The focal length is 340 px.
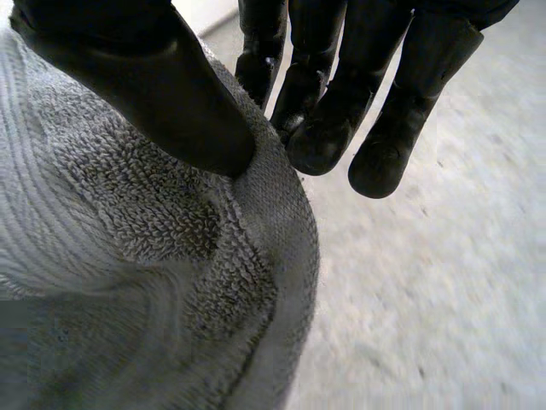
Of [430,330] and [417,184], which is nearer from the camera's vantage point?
[430,330]

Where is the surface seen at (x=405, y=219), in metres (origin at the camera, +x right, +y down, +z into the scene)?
(0.249, 0.033, 0.615)

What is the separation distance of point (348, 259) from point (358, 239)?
43mm

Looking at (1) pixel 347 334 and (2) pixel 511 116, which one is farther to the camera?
(2) pixel 511 116

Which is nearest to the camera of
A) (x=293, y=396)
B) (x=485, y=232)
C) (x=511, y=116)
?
(x=293, y=396)

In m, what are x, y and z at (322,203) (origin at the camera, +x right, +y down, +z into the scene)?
(0.102, 0.003, 0.653)

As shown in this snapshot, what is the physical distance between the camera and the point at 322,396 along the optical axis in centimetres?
48.1

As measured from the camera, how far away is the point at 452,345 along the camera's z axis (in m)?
0.50

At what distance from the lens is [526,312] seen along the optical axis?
20.08 inches

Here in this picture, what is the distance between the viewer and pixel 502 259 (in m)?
0.56

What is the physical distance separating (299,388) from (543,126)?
2.321 feet

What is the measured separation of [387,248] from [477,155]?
28.6cm

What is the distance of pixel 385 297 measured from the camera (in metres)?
0.55

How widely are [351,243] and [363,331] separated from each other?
0.15 m

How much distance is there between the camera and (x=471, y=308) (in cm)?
52.1

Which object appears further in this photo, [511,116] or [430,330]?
[511,116]

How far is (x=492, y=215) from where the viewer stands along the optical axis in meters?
0.60

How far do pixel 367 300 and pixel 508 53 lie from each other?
28.70 inches

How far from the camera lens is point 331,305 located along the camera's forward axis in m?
0.55

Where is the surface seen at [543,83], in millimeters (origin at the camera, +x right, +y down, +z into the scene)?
(620, -270, 756)

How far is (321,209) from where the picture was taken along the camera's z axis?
0.65m

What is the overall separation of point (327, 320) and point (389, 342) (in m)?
0.10

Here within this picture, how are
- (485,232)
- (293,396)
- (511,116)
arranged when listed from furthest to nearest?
(511,116) > (485,232) > (293,396)
